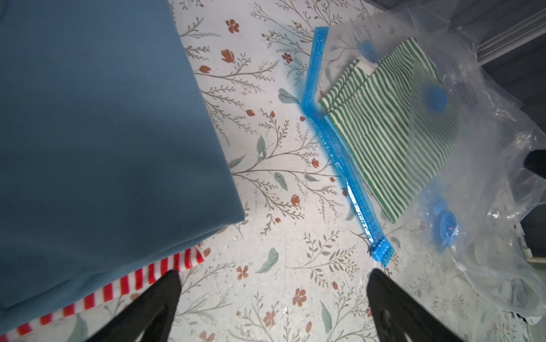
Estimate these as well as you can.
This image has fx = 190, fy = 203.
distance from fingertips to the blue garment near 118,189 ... 10.7 centimetres
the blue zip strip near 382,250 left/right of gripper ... Right
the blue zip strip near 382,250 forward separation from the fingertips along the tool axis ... 11.9 centimetres
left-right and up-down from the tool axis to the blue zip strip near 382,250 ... Right: 14.4 centimetres; down: 11.3 centimetres
